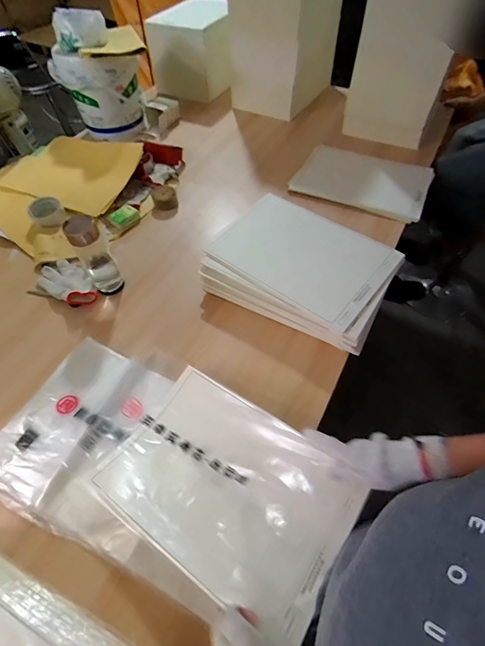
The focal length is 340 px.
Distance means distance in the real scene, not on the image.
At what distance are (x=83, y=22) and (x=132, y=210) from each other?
57.9cm

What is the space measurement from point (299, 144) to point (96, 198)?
2.454 feet

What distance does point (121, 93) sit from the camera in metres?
1.070

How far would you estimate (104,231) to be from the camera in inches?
36.61

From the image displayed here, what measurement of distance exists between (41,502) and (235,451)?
331 mm

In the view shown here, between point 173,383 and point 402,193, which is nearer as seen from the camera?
point 173,383

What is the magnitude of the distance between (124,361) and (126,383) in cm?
5.8

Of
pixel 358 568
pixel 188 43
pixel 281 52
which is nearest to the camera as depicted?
pixel 358 568

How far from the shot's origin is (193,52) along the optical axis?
117.1 centimetres

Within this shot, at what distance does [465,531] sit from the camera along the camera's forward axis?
0.246m

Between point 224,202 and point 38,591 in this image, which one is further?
point 224,202

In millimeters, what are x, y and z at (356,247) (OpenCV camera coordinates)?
(259, -171, 766)

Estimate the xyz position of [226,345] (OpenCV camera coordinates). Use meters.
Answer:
(-0.034, 0.049, 0.726)

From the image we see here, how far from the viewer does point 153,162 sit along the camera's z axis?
3.508 ft

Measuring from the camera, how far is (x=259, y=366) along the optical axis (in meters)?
0.699

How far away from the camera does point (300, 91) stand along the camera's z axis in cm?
110.2

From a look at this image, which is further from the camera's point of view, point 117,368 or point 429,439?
point 117,368

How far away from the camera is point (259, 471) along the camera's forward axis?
0.515 m

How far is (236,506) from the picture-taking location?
0.493 meters

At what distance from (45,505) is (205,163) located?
3.223 feet

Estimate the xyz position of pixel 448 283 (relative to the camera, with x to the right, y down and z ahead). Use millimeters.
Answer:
(964, -184, 1584)

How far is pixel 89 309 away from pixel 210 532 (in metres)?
0.543

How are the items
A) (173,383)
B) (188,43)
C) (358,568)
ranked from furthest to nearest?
1. (188,43)
2. (173,383)
3. (358,568)
